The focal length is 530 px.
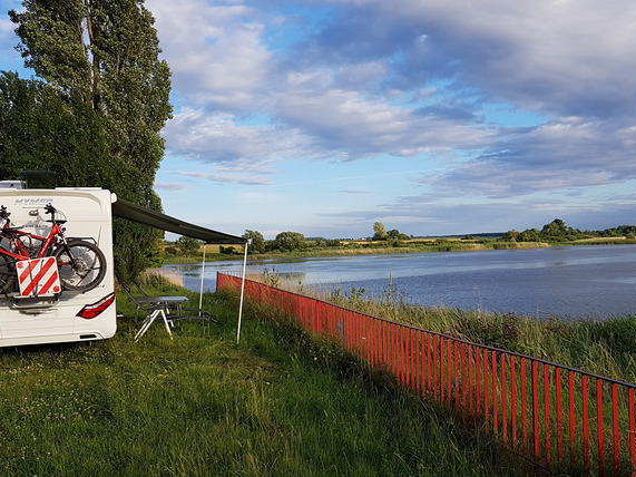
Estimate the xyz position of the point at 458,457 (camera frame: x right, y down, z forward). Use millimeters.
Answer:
(1038, 1622, 3925)

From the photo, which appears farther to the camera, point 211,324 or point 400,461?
point 211,324

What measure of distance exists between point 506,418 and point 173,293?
15.5 meters

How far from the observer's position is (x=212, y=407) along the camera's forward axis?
16.9 ft

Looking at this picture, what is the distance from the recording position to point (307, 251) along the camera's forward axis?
70.7 metres

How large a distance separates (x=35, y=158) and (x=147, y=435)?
11.8 metres

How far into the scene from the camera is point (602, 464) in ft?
11.3

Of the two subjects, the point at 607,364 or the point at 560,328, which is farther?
the point at 560,328

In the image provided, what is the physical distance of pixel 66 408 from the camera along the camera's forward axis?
5.04m

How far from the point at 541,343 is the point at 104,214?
7826mm

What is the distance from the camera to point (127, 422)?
4671mm

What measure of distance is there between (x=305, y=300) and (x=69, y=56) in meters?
13.6

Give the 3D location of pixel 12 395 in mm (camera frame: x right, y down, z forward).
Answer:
(-3264, 1674, 5575)

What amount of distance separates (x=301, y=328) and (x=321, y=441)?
5.07 m

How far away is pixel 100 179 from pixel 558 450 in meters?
14.2

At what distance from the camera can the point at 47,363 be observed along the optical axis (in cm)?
728

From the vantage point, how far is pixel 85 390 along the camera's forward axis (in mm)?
5787

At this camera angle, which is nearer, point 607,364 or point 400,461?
point 400,461

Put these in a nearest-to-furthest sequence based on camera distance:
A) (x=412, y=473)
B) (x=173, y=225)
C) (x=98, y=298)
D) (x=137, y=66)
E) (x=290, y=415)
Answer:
(x=412, y=473) → (x=290, y=415) → (x=98, y=298) → (x=173, y=225) → (x=137, y=66)

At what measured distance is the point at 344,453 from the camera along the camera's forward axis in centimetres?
407

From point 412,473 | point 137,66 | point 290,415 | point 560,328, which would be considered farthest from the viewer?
point 137,66

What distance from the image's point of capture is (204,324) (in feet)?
35.0

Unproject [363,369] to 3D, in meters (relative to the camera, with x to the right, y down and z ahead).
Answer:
(0.58, 1.67, 6.75)
